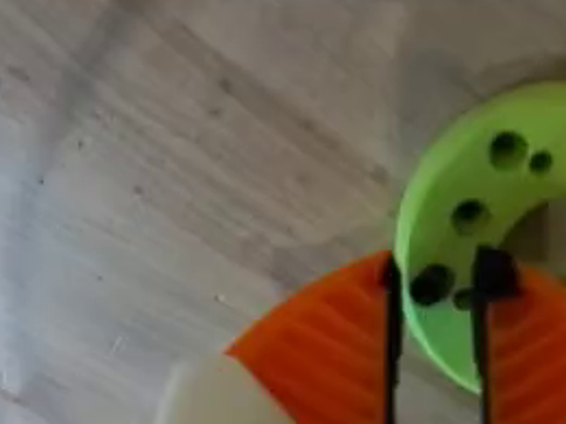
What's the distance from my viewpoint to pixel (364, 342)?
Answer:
6.6 inches
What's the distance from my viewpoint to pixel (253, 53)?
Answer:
8.3 inches
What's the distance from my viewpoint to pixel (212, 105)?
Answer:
8.5 inches
